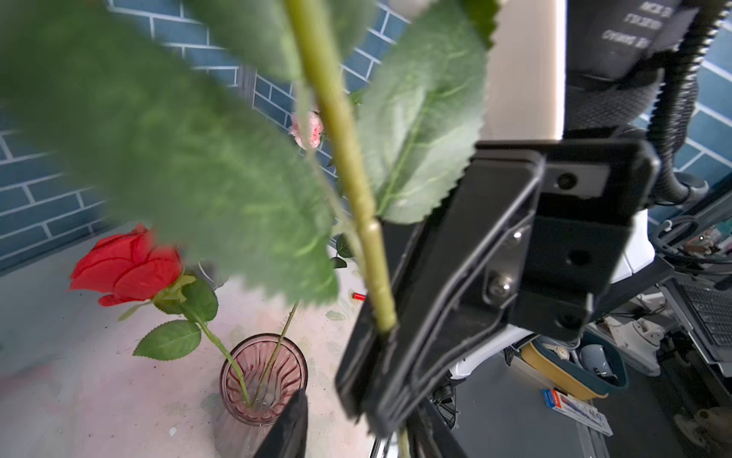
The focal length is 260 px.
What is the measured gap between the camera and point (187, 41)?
0.55 m

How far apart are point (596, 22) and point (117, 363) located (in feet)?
2.11

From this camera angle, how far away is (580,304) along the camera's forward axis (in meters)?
0.08

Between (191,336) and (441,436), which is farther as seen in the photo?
(191,336)

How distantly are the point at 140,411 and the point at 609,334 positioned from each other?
142.4 cm

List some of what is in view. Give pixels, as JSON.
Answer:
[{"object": "ribbed pink vase", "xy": [263, 381]}]

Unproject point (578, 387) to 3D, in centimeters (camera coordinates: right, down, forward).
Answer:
(63.0, 36.1, 72.2)

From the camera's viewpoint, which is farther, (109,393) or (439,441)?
(109,393)

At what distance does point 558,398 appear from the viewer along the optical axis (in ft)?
2.35

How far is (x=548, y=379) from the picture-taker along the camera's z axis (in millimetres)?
757

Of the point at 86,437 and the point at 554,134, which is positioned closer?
the point at 554,134

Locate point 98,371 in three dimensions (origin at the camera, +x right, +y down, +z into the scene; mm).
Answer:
(-416, 181, 412)

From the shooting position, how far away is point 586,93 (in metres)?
0.10

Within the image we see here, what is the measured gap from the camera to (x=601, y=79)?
0.332 ft

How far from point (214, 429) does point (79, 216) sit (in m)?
0.49

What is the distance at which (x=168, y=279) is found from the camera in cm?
22.3

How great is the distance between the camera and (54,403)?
1.221 ft

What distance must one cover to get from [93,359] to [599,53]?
0.66 meters
